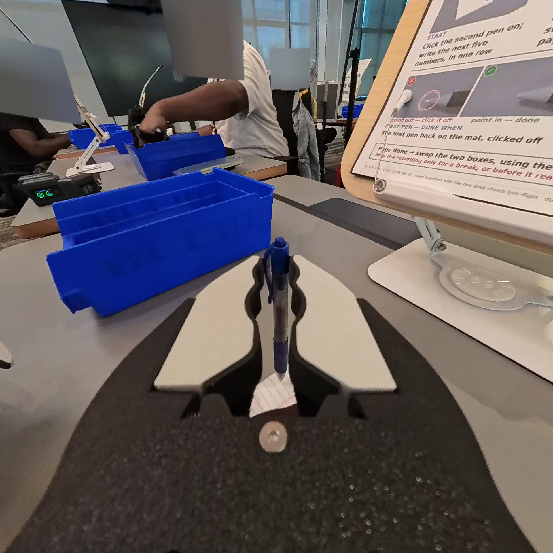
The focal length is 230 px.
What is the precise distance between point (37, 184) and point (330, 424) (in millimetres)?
855

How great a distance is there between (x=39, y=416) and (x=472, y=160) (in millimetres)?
422

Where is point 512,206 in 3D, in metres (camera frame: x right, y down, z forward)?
(0.169, -0.050, 0.166)

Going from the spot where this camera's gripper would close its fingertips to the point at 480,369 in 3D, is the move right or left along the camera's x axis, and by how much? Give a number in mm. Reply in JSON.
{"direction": "right", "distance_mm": 186}

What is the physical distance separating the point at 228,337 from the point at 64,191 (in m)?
0.752

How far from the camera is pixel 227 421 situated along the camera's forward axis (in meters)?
0.052

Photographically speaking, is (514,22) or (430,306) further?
(430,306)

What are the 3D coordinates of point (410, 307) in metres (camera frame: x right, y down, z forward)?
(0.159, 0.036, 0.275)

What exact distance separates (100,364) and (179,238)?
0.162 metres

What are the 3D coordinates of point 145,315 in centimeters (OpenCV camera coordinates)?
(-16.6, 5.0, 29.5)

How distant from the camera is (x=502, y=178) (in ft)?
0.561

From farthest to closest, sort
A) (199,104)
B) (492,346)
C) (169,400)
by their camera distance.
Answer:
(199,104)
(492,346)
(169,400)

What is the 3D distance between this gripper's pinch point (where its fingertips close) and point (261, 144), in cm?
115.3

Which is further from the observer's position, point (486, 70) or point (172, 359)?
point (486, 70)

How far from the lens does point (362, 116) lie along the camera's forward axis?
0.262 metres

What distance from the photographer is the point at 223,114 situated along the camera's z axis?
2.752 ft

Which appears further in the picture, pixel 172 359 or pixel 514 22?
pixel 514 22

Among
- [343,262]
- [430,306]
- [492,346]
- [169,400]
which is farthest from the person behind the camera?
[343,262]

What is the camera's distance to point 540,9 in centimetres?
16.3

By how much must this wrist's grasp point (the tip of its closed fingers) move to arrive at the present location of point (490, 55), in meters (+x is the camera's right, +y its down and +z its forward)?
(0.168, -0.163, 0.038)

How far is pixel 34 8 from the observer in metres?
2.961

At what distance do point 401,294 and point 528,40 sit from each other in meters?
0.228

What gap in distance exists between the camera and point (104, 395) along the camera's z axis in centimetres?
6.0

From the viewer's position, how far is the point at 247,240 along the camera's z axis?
0.371 metres

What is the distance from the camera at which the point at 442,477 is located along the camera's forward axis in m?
0.044

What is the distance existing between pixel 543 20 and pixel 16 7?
541.7 centimetres

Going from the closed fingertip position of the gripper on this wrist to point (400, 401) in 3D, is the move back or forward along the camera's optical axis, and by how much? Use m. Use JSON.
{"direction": "back", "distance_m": 0.084}
